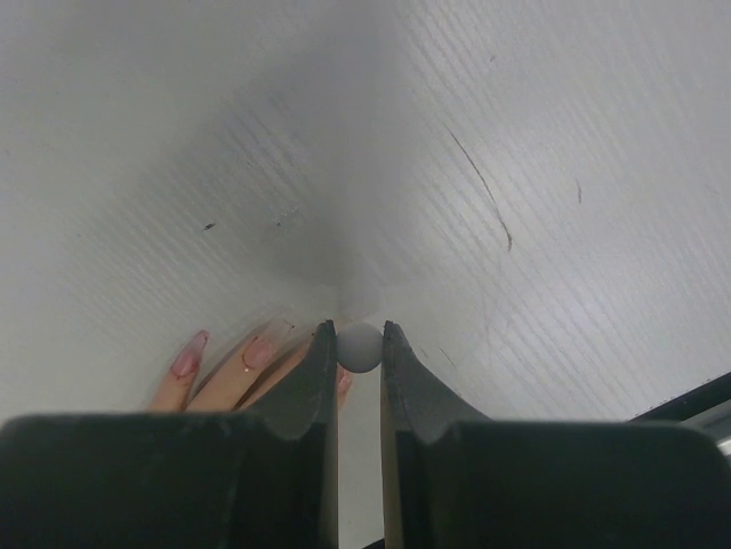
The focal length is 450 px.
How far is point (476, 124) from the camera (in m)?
0.141
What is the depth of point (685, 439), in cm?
3.3
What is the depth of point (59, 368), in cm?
18.7
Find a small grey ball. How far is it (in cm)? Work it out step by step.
Position in the image: (359, 340)
Edge pixels: (359, 323), (359, 372)
Size in pixels = 372 - 323 = 49 px
Real size ~ 1.5 cm
Depth = focal length * real size / size in pixels = 450 * 1.5 / 49 = 13.8 cm
